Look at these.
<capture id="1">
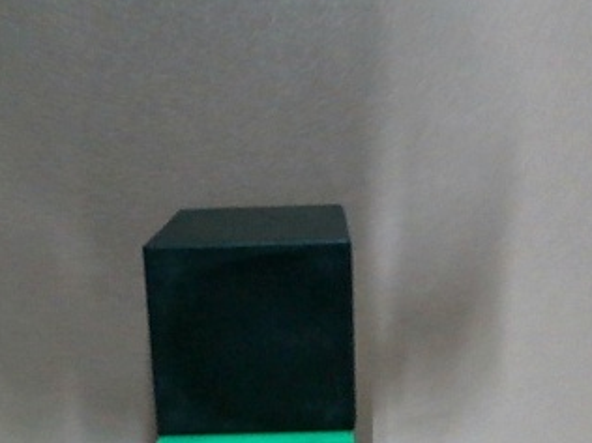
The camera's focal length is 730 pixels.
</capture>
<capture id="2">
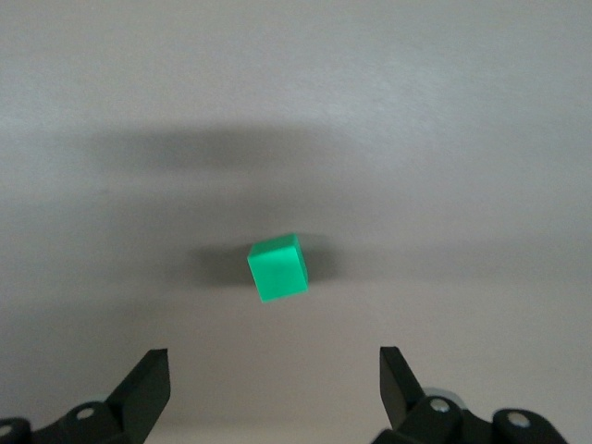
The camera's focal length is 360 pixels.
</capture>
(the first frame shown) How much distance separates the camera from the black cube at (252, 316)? 124 mm
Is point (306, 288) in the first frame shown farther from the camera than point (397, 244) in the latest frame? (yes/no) No
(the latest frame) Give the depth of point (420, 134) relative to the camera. 257 mm
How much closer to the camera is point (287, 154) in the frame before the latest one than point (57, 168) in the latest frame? 115 mm
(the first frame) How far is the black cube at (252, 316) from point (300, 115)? 50 mm
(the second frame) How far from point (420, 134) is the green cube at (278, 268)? 140 mm
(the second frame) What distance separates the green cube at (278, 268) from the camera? 252 mm
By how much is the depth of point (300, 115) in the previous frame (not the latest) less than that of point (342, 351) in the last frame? 151 mm
